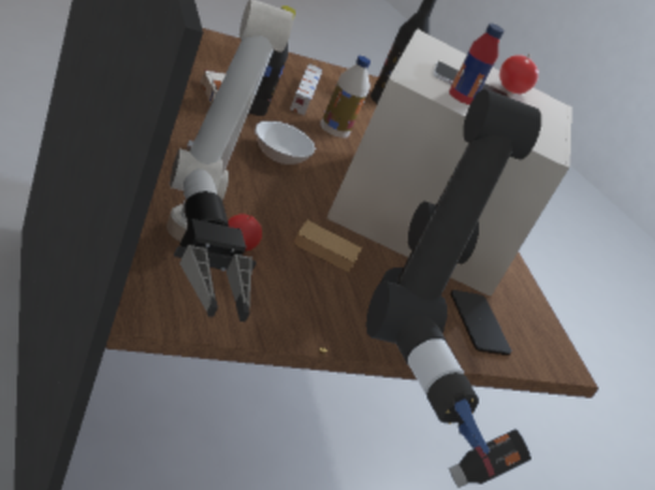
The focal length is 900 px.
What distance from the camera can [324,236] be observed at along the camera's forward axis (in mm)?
1618

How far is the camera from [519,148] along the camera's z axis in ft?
4.53

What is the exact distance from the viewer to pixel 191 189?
123.5 cm

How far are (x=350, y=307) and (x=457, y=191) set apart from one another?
0.30 m

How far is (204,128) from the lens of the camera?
126.8 cm

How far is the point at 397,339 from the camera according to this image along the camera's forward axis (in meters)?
1.28

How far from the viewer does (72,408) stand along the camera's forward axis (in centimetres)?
132.4

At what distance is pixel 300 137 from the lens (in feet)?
6.14

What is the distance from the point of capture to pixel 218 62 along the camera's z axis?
2082 mm

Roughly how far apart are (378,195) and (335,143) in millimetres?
349

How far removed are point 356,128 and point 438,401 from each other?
39.76 inches

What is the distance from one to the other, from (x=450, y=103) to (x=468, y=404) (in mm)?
598

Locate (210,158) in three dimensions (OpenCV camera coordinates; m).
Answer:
(-0.159, -0.119, 1.269)

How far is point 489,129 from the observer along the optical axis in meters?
1.36

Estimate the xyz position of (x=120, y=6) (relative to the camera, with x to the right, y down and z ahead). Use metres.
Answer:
(-0.314, -0.364, 1.443)

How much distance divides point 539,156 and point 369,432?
40.32 inches

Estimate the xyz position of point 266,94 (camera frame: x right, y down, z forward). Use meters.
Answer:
(-0.124, -0.313, 1.922)
